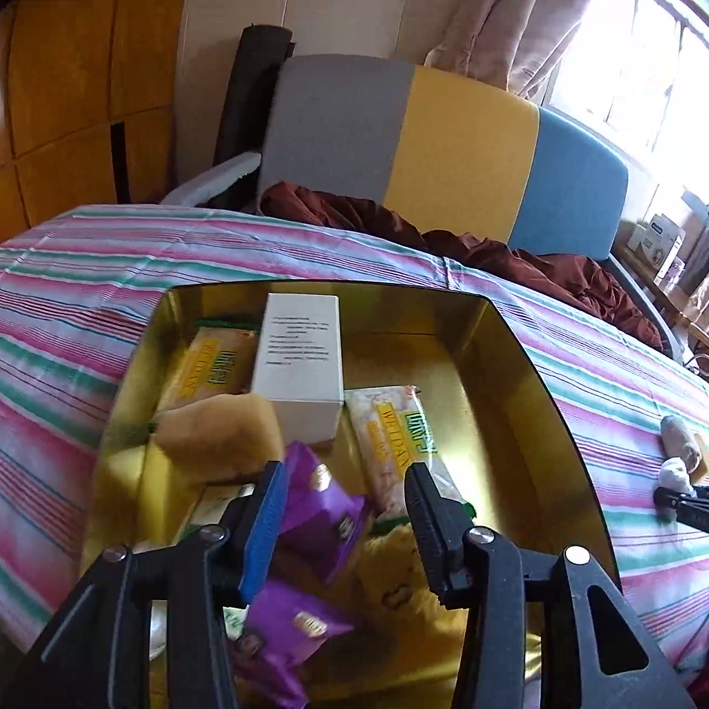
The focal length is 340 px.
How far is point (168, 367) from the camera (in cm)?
23.6
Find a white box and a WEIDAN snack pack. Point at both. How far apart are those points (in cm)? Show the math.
White box: pixel (300, 355), depth: about 19.9 cm
WEIDAN snack pack: pixel (396, 431), depth: about 20.5 cm
Difference across the image: about 7.5 cm
Depth difference = 20.5 - 19.9 = 0.6 cm
Distance = sqrt(difference across the image^2 + depth difference^2) = sqrt(7.5^2 + 0.6^2) = 7.5 cm
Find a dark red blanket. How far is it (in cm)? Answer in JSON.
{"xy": [510, 257], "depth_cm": 43.1}
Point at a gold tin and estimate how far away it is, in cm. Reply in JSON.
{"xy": [538, 382], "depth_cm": 21.5}
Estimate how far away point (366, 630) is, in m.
0.145
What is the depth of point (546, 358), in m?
0.328
